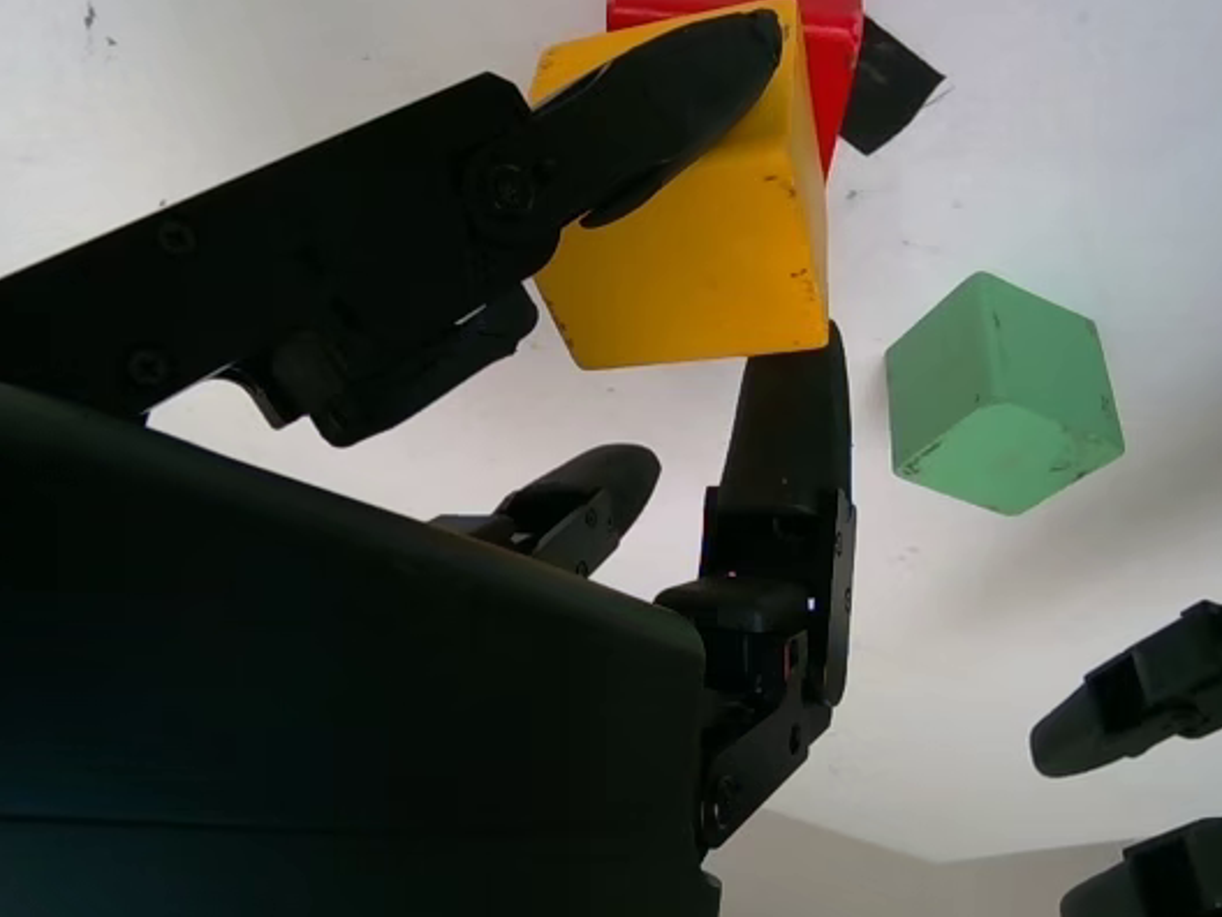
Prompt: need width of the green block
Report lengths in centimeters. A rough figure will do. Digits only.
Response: 6

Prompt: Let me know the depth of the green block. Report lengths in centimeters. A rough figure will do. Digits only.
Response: 24

